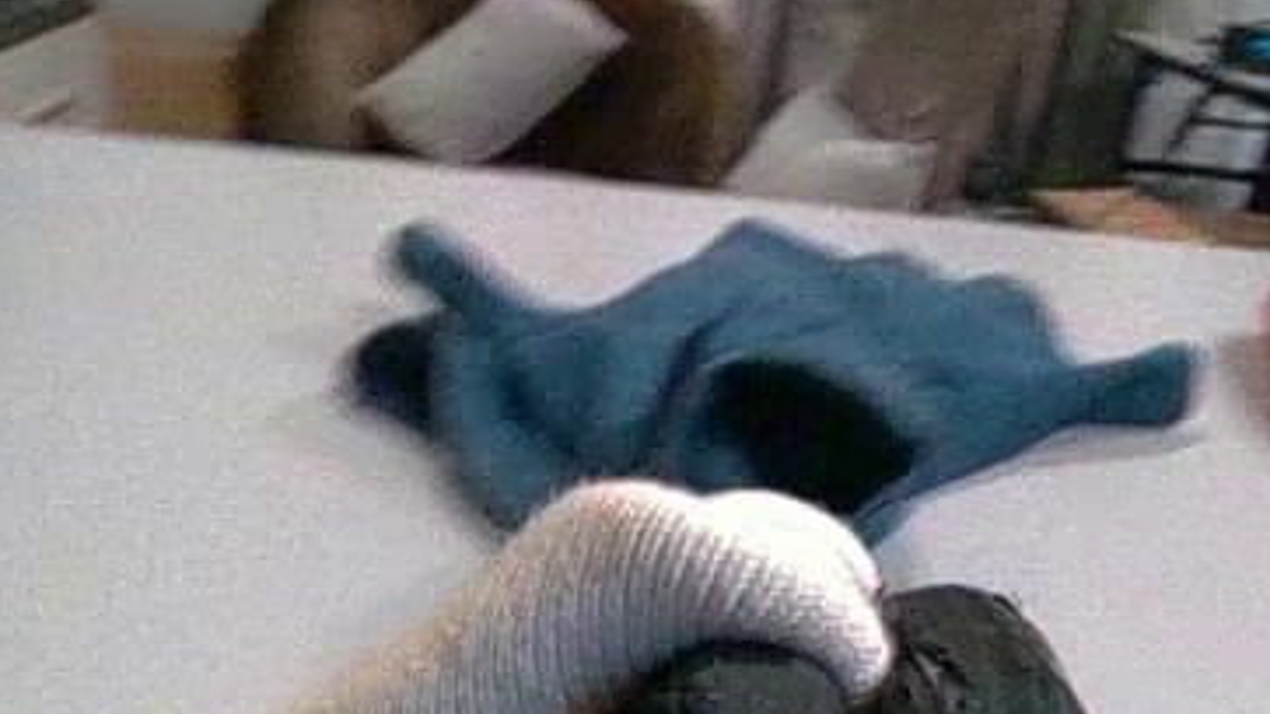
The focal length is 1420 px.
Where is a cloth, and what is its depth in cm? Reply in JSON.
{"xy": [848, 383], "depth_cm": 42.6}
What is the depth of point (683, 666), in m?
0.079
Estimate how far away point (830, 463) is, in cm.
44.1
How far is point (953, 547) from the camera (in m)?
0.515
